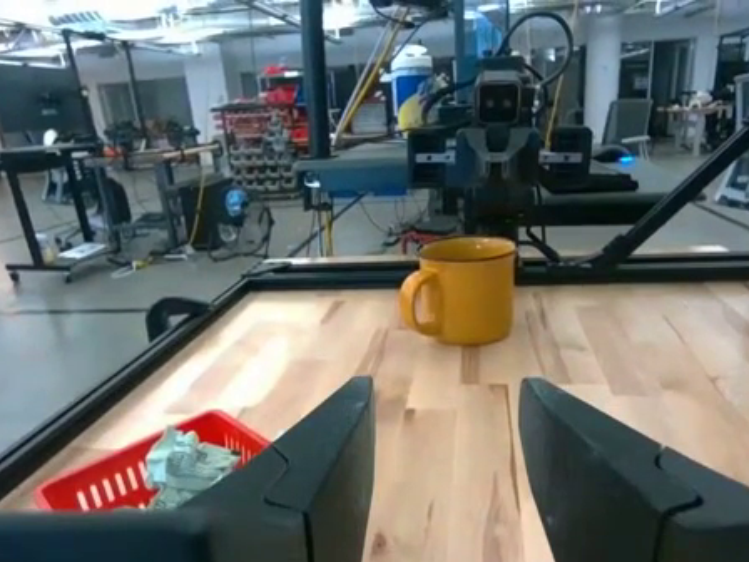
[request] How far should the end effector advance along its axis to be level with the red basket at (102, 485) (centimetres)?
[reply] 18.7
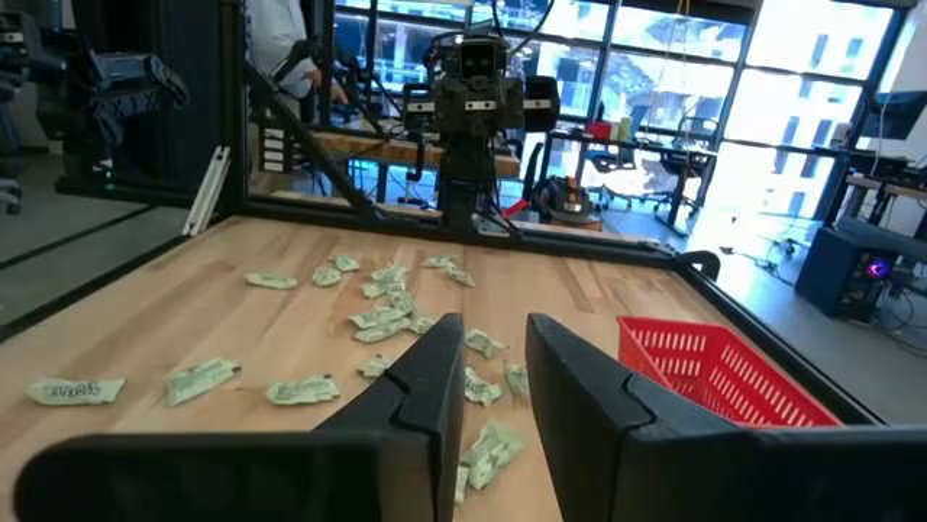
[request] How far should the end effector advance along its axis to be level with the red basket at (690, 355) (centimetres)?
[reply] 29.2
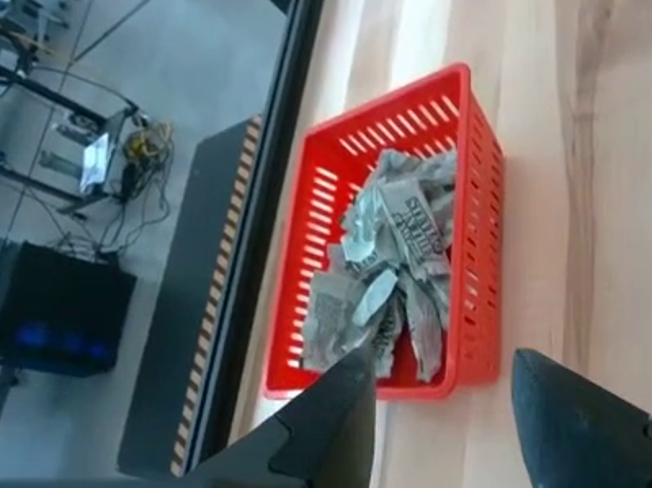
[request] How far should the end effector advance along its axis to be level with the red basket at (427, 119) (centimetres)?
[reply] 18.8
